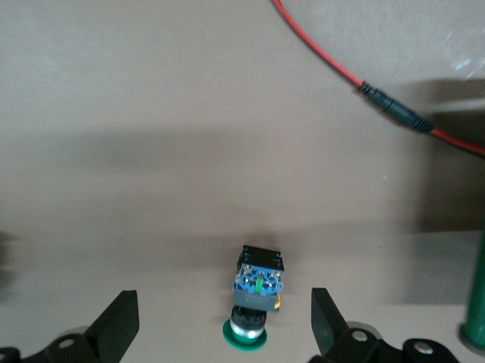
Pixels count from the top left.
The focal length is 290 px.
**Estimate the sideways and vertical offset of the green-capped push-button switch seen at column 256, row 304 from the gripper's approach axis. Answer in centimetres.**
1.9 centimetres right; 3.5 centimetres down

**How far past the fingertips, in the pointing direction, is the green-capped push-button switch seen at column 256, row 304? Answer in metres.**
0.058 metres

